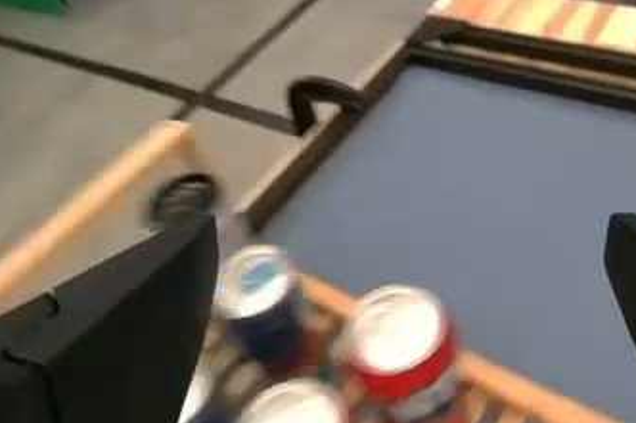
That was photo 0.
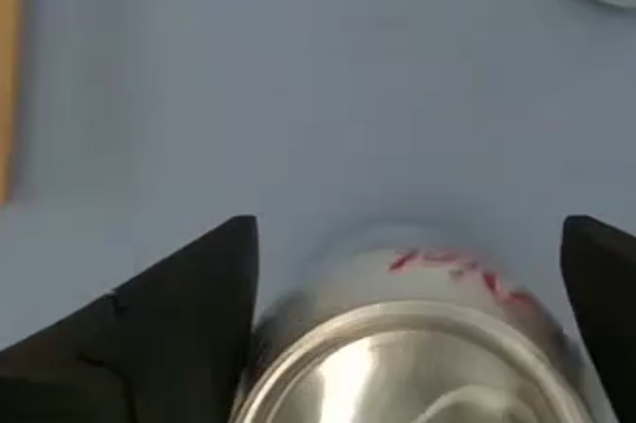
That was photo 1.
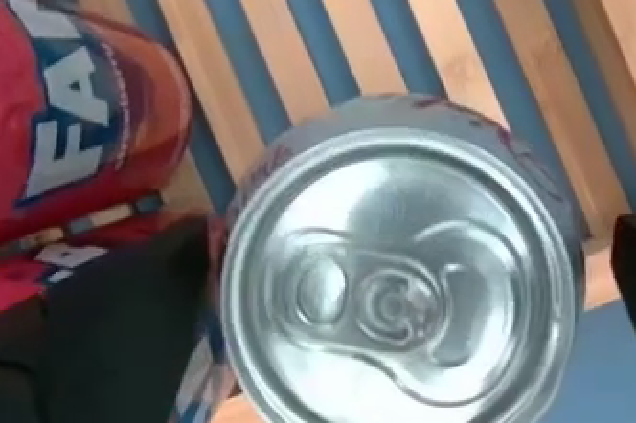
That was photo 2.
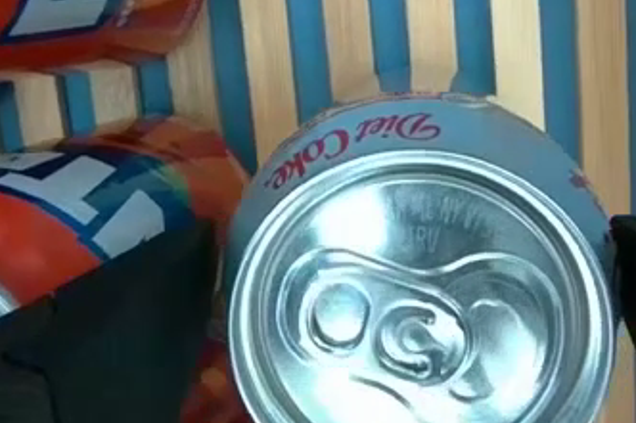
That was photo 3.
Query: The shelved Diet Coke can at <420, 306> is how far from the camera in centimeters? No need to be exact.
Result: 9
